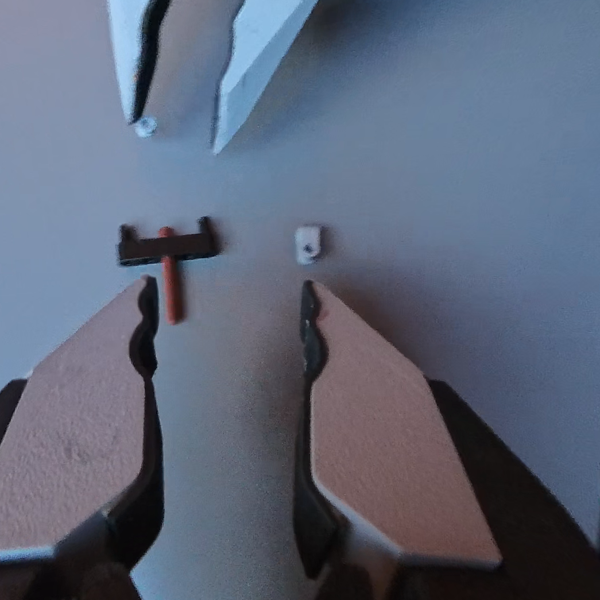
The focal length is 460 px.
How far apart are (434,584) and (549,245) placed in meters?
0.179

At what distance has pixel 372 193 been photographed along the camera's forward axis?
205 millimetres

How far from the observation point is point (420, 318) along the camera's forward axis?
191mm

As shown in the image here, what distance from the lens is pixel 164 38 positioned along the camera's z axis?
0.705 feet

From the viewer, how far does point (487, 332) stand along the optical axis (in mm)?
193

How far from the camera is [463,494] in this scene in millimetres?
73

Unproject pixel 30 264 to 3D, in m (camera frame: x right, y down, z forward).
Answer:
(-0.110, -0.014, 0.174)

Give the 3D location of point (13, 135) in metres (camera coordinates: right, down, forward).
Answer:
(-0.126, -0.072, 0.190)

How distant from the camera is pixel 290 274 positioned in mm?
189

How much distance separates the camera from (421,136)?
8.54 inches

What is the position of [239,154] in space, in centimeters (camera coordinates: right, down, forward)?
(-2.8, -6.2, 20.2)

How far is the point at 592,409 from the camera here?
190mm

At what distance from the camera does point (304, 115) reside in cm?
21.3
